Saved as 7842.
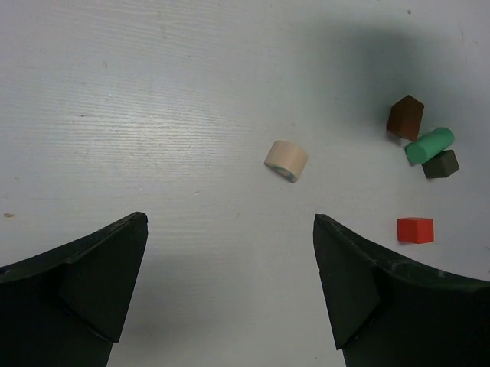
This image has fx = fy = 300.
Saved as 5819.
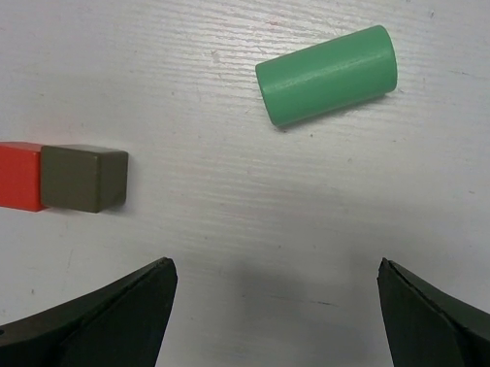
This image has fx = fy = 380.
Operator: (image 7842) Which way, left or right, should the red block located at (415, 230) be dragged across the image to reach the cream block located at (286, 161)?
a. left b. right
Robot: a.
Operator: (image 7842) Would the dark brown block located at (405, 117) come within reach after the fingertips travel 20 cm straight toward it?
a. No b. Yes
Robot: a.
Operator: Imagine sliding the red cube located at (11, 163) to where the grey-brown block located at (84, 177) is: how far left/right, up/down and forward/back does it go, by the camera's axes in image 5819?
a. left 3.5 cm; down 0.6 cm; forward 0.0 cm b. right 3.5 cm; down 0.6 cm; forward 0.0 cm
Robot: b.
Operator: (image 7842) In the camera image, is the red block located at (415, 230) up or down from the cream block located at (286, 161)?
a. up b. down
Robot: b.
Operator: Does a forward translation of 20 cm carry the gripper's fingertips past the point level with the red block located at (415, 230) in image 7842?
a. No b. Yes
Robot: b.
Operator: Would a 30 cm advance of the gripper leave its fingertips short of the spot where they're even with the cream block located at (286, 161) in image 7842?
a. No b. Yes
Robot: a.
